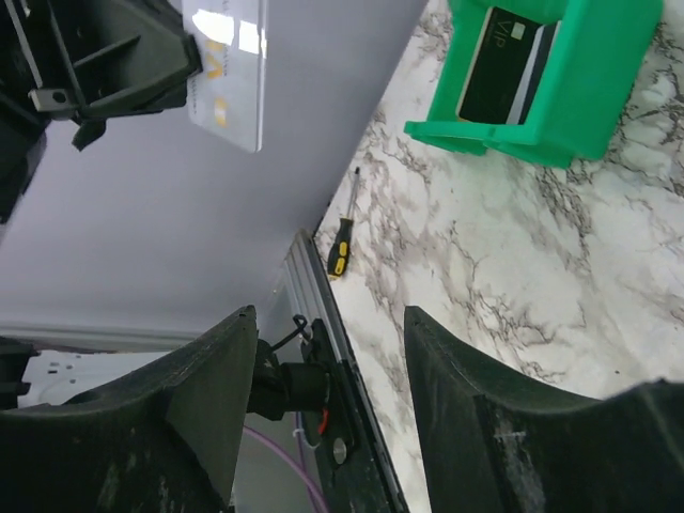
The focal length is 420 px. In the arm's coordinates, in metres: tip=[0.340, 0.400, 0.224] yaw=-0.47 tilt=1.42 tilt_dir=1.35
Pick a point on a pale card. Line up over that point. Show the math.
Pale card: pixel (226, 75)
Where the gripper would land: (635, 359)
Error right in the picture: about -0.010 m
Error up in the picture: about 0.101 m
Picture right, in the arm's axes = (cos(yaw), sin(yaw)) = (cos(-0.47), sin(-0.47)) = (0.892, -0.453)
Picture up, in the arm's axes = (-sin(yaw), cos(yaw)) = (0.453, 0.892)
Move = error right * picture right + error up * picture up = -0.010 * (0.892, -0.453) + 0.101 * (0.453, 0.892) = (0.037, 0.095) m
Goal = tip + move = (0.340, 0.400) + (0.037, 0.095) = (0.377, 0.495) m
Distance to move = sqrt(0.037^2 + 0.095^2) = 0.102 m
Already lined up (within 0.02 m)? 0.102 >= 0.02, so no
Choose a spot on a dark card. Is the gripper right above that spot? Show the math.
Dark card: pixel (503, 64)
Where the gripper would land: (635, 359)
Error right in the picture: about -0.016 m
Error up in the picture: about 0.231 m
Picture right, in the arm's axes = (cos(yaw), sin(yaw)) = (cos(-0.47), sin(-0.47)) = (0.892, -0.453)
Picture up, in the arm's axes = (-sin(yaw), cos(yaw)) = (0.453, 0.892)
Move = error right * picture right + error up * picture up = -0.016 * (0.892, -0.453) + 0.231 * (0.453, 0.892) = (0.090, 0.213) m
Goal = tip + move = (0.340, 0.400) + (0.090, 0.213) = (0.430, 0.613) m
Distance to move = sqrt(0.090^2 + 0.213^2) = 0.231 m
Lined up (within 0.02 m)? 0.231 >= 0.02, so no
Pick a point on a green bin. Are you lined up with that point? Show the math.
Green bin: pixel (600, 100)
Where the gripper would land: (635, 359)
Error right in the picture: about 0.038 m, after correcting for the viewing angle (in raw pixels, the point is left of the landing spot)
Error up in the picture: about 0.151 m
Picture right, in the arm's axes = (cos(yaw), sin(yaw)) = (cos(-0.47), sin(-0.47)) = (0.892, -0.453)
Picture up, in the arm's axes = (-sin(yaw), cos(yaw)) = (0.453, 0.892)
Move = error right * picture right + error up * picture up = 0.038 * (0.892, -0.453) + 0.151 * (0.453, 0.892) = (0.102, 0.117) m
Goal = tip + move = (0.340, 0.400) + (0.102, 0.117) = (0.442, 0.517) m
Distance to move = sqrt(0.102^2 + 0.117^2) = 0.155 m
Lined up (within 0.02 m)? 0.155 >= 0.02, so no
